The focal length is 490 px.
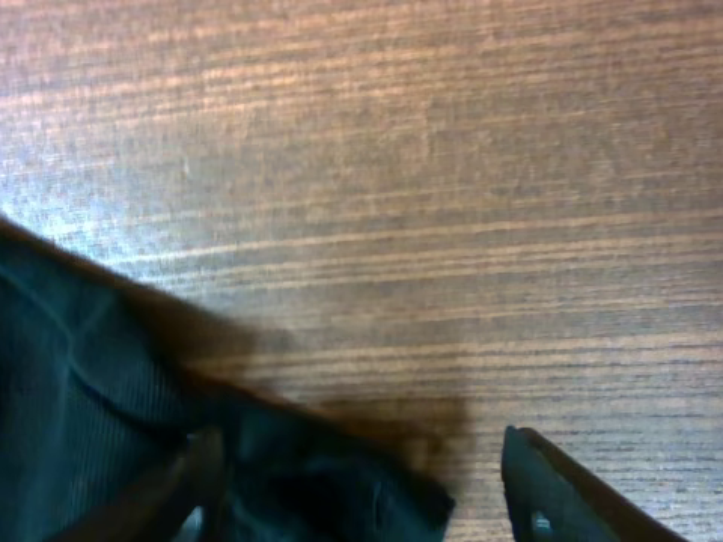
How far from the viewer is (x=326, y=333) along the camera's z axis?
116 mm

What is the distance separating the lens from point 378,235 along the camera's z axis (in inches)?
4.57

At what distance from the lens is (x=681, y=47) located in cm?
11.1

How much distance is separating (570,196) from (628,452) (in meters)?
0.060

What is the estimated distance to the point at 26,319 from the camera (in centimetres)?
12.1

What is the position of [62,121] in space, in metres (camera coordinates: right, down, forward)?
(-0.076, -0.038, 0.125)

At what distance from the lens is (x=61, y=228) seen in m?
0.124

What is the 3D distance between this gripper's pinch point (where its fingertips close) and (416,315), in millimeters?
33

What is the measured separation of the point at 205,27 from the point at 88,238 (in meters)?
0.060

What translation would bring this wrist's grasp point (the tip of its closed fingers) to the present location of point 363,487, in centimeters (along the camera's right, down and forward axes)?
(-0.2, 1.4, 1.4)

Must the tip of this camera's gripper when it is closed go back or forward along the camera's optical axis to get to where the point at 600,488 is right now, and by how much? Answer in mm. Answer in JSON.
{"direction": "back", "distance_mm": 28}

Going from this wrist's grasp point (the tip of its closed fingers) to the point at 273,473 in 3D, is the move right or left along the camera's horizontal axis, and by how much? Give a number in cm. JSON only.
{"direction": "left", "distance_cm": 2.2}

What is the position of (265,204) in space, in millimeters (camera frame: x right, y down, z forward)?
(-23, -16, 119)

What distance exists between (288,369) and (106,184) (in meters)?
0.065

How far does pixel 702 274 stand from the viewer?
0.109 metres

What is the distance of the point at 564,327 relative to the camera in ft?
0.364

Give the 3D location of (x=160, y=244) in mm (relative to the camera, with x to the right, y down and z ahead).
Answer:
(-49, -6, 121)

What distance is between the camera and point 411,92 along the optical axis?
11.7 cm

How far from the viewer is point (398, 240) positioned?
116 mm

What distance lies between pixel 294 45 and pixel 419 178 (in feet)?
0.149

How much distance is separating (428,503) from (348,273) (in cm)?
5.6

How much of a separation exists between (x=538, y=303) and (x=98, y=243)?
0.354 ft
